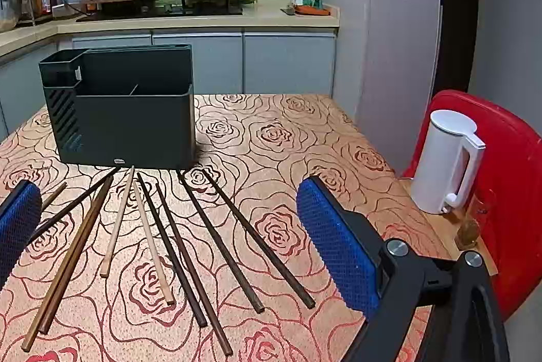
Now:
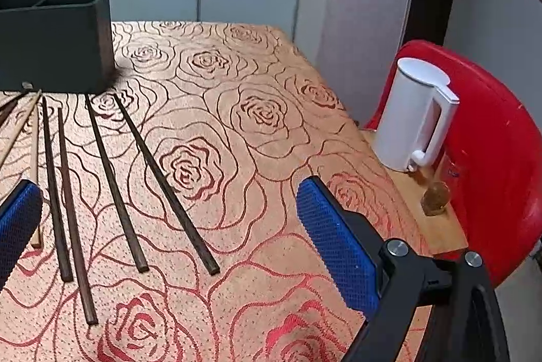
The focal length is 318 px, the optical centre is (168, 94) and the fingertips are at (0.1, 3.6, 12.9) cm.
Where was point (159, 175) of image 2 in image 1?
[258, 238]
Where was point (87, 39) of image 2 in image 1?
[180, 124]
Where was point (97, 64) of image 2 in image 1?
[187, 145]
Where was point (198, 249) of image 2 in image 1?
[298, 291]
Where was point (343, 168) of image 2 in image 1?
[393, 220]
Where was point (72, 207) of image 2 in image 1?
[193, 269]
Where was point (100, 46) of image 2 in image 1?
[191, 130]
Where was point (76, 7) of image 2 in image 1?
[172, 97]
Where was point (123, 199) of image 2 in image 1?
[234, 259]
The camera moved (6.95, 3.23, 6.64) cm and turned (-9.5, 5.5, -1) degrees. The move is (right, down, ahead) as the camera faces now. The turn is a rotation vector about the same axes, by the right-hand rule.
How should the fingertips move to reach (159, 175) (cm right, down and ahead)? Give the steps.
Same point in image 1: (258, 238)
Lens distortion: too large to triangulate
Estimated depth ≈ 25.9 cm
Right of the camera = (x - centre x) * depth / focal length = (159 - 168) * 25.9 / 318 = -0.7 cm
Down from the camera = (y - centre y) * depth / focal length = (175 - 94) * 25.9 / 318 = 6.6 cm
From the fingertips = (right, down, depth) - fingertips = (-0.7, 6.6, 25.9) - (0.1, 3.6, 12.9) = (-0.8, 3.0, 13.0) cm
Between the fingers? no
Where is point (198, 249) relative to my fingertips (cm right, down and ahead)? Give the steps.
Same point in image 1: (298, 291)
Lens distortion: too large to triangulate
Estimated depth ≈ 19.6 cm
Right of the camera ≈ 2.0 cm
Down from the camera ≈ 10.5 cm
From the fingertips = (right, down, depth) - fingertips = (2.0, 10.5, 19.6) - (0.1, 3.6, 12.9) = (1.9, 6.9, 6.7) cm
Between the fingers? no
